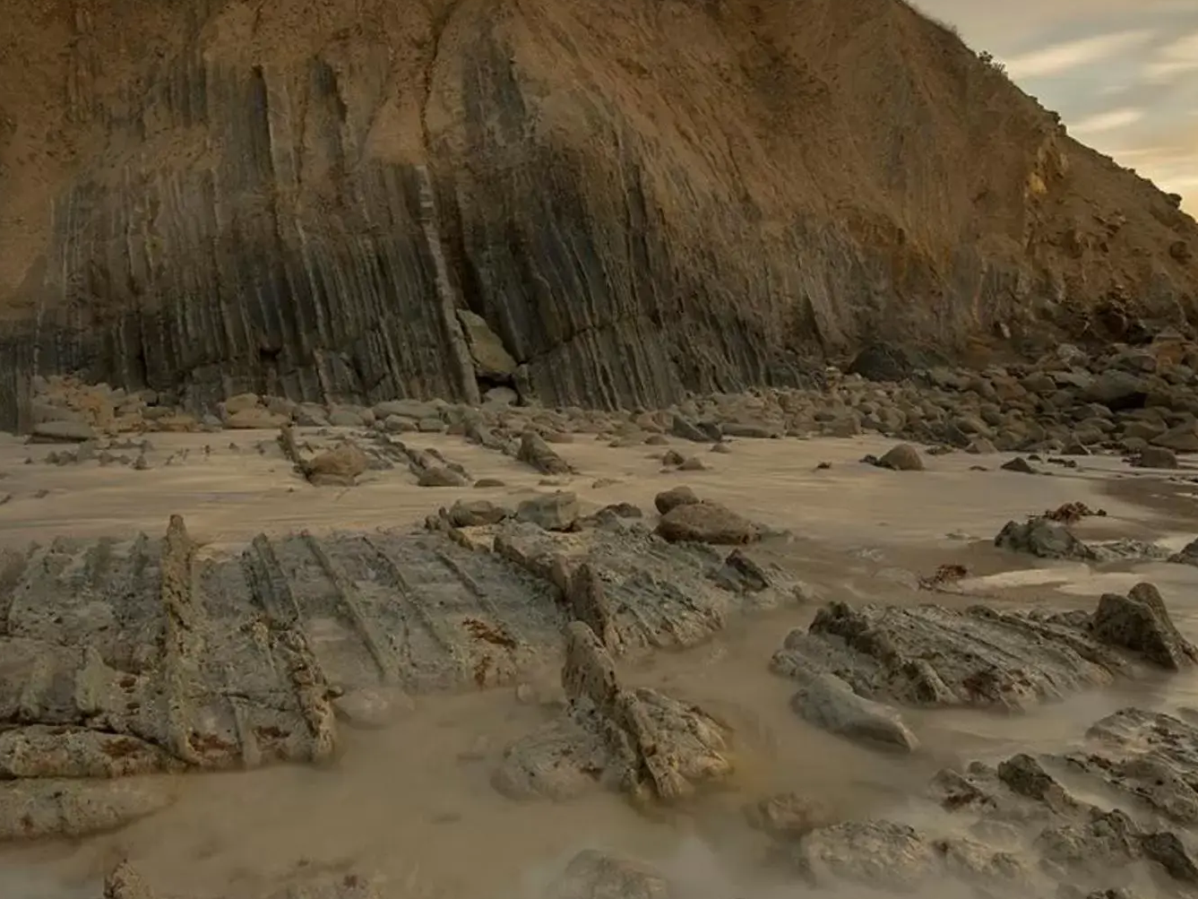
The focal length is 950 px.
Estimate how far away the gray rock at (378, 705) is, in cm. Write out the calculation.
Opposite edges: (332, 706), (414, 706)
True size ≈ 36.2 cm
Size in pixels = 414 − 332 = 82 px
Distance from the camera = focal length × true size / size in pixels = 950 × 36.2 / 82 = 419.4 cm
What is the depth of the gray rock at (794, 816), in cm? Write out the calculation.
Opposite edges: (747, 815), (832, 816)
True size ≈ 29.9 cm
Size in pixels = √((832 − 747)² + (816 − 815)²) = 85 px
Distance from the camera = focal length × true size / size in pixels = 950 × 29.9 / 85 = 334.2 cm
